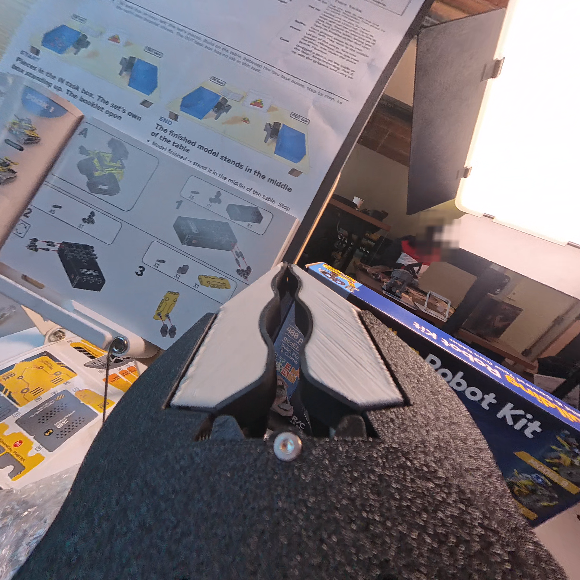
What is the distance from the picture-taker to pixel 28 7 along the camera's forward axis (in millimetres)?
205

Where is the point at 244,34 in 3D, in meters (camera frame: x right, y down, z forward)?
(-0.038, -0.215, 0.204)

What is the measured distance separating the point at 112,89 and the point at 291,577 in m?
0.294

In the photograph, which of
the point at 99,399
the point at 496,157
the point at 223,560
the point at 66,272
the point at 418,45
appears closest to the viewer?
the point at 223,560

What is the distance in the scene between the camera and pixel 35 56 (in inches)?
7.84

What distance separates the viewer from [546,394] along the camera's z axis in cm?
24.2

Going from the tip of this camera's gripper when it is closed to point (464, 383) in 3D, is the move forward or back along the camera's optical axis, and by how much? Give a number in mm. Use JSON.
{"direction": "forward", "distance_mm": 83}

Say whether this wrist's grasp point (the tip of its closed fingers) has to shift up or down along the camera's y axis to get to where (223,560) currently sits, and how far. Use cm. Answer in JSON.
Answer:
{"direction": "down", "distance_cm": 5.7}

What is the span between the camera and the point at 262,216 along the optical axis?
17.7cm

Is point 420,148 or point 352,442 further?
point 420,148

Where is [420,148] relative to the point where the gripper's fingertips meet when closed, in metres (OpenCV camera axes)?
(0.165, -0.164, 0.155)

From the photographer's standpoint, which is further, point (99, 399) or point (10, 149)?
point (99, 399)

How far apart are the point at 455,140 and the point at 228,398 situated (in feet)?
1.279

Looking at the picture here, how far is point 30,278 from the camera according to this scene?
0.174m

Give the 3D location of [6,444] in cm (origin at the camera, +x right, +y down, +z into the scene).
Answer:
(-25.1, 13.7, 21.5)

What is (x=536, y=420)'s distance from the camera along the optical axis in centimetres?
21.3

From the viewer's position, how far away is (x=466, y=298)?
1.372 ft

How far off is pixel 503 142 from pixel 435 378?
0.357 meters

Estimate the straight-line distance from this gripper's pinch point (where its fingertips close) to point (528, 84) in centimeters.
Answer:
30.4

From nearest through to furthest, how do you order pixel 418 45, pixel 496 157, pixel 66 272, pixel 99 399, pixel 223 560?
pixel 223 560
pixel 66 272
pixel 418 45
pixel 99 399
pixel 496 157

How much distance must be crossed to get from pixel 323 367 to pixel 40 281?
0.215 m

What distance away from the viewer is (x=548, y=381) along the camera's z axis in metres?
2.139

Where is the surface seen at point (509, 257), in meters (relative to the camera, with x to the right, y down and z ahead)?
(0.294, -0.044, 0.326)

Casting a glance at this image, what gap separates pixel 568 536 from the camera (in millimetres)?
309

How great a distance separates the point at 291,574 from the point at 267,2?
0.351 meters

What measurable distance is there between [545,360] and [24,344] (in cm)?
391.9

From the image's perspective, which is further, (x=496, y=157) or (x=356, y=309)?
(x=496, y=157)
